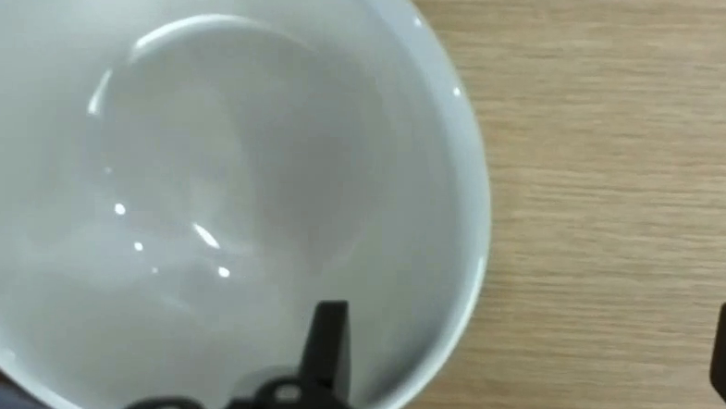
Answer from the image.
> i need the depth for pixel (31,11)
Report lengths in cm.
Around 15.0 centimetres.
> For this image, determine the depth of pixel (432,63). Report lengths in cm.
Around 13.5 centimetres.
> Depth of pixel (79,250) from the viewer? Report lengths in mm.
Around 181 millimetres.
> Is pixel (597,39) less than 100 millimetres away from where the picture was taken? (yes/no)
No.
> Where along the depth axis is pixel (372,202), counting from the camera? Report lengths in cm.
Around 19.9 centimetres.
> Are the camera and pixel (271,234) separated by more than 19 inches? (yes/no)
No.
